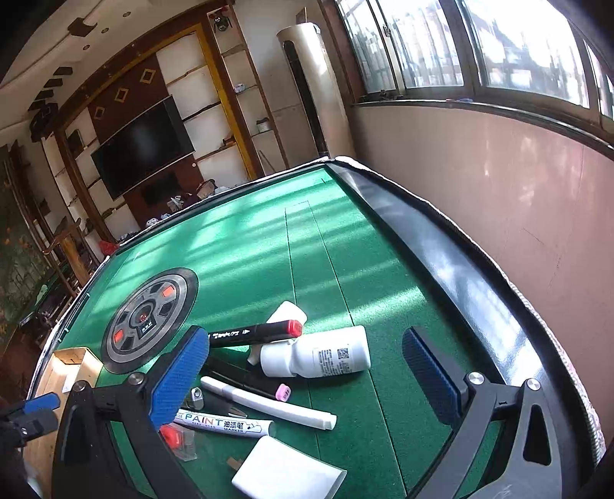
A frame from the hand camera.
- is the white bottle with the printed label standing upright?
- no, it's on its side
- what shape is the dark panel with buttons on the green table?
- it's round, like a disc.
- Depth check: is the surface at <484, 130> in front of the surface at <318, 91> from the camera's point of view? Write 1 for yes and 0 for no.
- 1
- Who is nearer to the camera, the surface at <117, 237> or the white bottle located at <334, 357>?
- the white bottle located at <334, 357>
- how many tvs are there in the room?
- there's one tv.
